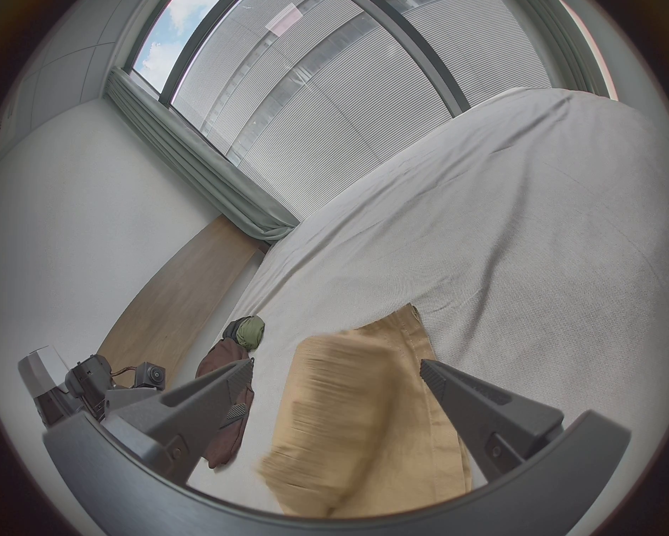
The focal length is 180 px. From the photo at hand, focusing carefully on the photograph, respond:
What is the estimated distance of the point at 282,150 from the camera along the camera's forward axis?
1077 millimetres

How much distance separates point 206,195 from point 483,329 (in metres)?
1.577

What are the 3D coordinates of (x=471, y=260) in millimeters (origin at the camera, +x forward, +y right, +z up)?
(206, 179, 11)

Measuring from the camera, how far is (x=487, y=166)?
286mm

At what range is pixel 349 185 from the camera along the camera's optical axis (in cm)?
116.1

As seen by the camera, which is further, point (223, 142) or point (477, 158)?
point (223, 142)

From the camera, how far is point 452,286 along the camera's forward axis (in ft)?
0.668

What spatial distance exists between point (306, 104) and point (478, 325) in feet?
4.278

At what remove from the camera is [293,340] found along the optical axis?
37.2cm

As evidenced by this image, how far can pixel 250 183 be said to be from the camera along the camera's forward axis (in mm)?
1155

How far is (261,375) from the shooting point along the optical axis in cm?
36.9

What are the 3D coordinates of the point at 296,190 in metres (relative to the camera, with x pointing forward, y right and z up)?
(1.248, -0.274, 0.558)

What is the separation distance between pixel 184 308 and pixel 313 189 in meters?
1.096

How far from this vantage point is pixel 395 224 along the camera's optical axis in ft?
1.297

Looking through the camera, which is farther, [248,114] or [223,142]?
[223,142]

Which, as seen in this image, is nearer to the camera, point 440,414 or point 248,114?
point 440,414

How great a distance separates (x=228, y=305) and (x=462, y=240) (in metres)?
1.209

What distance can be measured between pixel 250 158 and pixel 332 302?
1.301 m

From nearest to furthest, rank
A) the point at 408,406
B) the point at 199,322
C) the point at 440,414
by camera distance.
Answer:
the point at 440,414
the point at 408,406
the point at 199,322

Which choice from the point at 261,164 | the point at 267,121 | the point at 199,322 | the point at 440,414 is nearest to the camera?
the point at 440,414

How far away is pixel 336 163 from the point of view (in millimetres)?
1086

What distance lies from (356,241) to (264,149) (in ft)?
3.626

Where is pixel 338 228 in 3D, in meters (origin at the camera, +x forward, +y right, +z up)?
(0.614, 0.014, 0.132)
